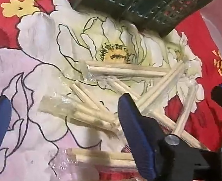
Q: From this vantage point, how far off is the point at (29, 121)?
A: Its depth is about 114 millimeters.
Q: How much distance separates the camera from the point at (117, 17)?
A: About 227 millimeters from the camera.
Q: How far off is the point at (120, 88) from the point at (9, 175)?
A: ~116 millimeters
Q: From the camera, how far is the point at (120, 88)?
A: Estimated at 180 millimeters.
